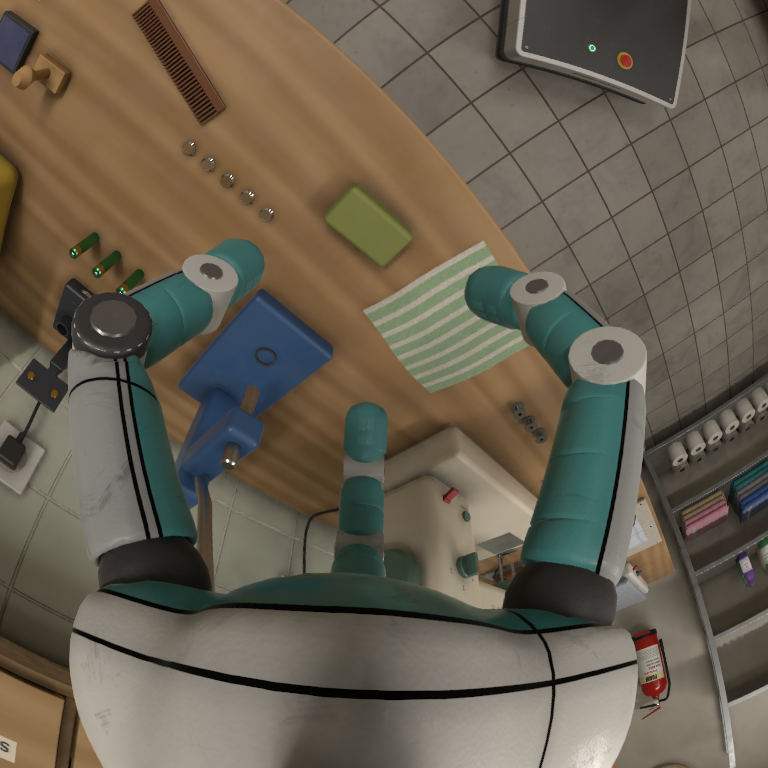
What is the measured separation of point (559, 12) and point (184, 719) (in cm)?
110.4

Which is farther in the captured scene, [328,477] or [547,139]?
[547,139]

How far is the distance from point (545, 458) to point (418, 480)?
0.252 metres

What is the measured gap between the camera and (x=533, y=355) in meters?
0.479

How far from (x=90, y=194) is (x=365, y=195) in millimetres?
329

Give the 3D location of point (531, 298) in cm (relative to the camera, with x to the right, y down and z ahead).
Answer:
(3.9, -2.3, 9.6)

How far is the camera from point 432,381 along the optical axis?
510 mm

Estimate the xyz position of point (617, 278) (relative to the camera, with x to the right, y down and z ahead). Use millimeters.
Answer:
(907, -410, 1267)

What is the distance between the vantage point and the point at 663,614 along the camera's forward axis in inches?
58.73

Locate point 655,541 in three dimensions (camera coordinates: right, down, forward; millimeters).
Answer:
(877, 509, 954)

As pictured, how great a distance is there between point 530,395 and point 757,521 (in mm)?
2217

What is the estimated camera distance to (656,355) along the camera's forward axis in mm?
1512

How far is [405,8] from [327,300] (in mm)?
990

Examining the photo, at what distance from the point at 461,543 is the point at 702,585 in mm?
2111

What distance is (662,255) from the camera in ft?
3.862

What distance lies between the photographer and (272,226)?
1.205 feet

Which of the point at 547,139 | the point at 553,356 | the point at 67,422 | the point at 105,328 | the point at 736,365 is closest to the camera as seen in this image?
the point at 105,328

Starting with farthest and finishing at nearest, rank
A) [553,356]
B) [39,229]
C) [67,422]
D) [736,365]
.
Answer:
[736,365] → [67,422] → [39,229] → [553,356]

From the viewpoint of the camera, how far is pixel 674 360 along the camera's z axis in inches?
60.15

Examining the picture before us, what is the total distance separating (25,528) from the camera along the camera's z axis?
0.337 metres

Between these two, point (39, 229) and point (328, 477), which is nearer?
point (39, 229)

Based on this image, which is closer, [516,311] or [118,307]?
[118,307]

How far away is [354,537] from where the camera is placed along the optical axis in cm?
13.3
